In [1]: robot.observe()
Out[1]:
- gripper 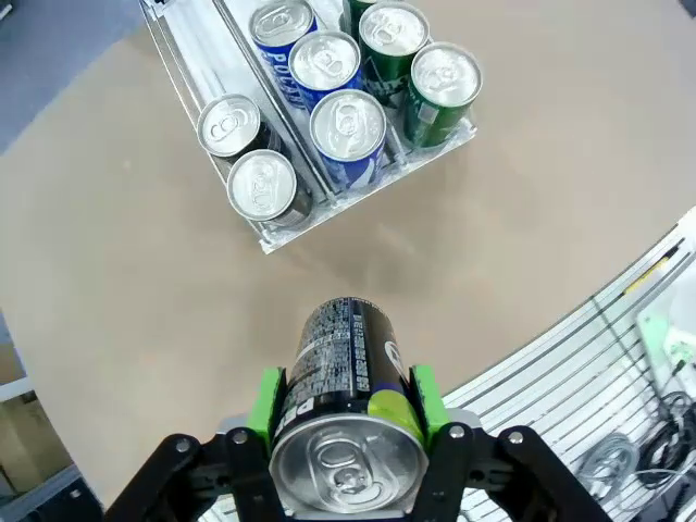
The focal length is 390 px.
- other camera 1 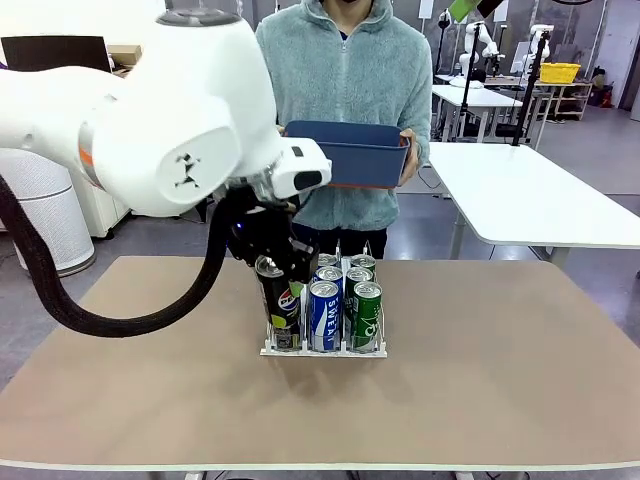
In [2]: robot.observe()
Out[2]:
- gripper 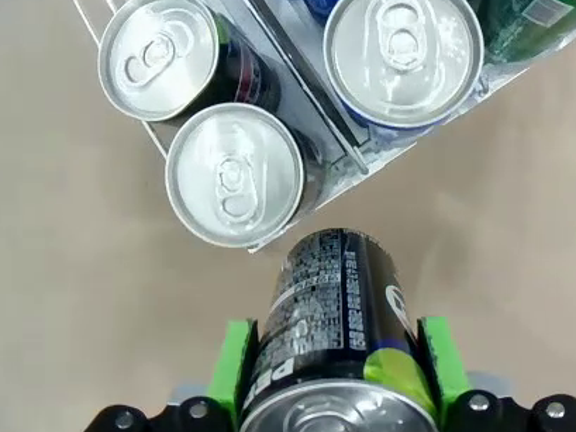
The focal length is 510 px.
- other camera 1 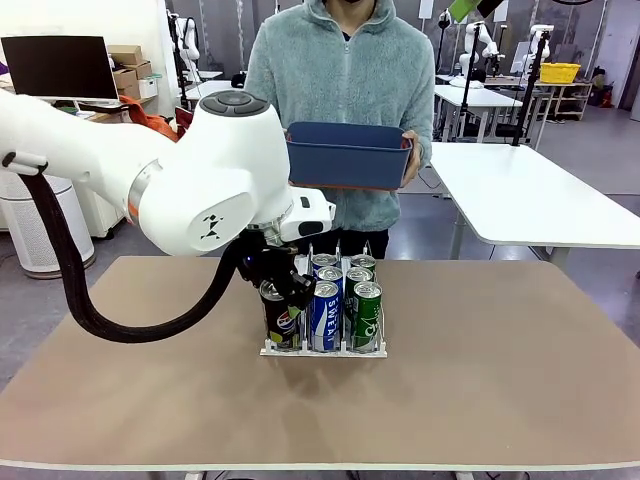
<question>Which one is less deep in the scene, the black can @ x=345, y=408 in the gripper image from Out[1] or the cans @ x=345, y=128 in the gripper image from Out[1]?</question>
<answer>black can</answer>
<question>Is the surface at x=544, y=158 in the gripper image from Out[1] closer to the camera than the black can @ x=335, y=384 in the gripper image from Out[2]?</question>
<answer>No</answer>
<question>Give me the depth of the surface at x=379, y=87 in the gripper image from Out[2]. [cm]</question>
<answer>15.5</answer>
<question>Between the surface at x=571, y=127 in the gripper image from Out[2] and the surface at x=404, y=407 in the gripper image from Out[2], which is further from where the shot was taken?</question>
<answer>surface at x=571, y=127 in the gripper image from Out[2]</answer>
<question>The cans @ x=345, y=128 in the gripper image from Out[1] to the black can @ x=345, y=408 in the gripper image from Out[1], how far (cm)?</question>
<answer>19.6</answer>
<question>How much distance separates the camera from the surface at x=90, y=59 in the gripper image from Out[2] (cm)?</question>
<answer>32.5</answer>
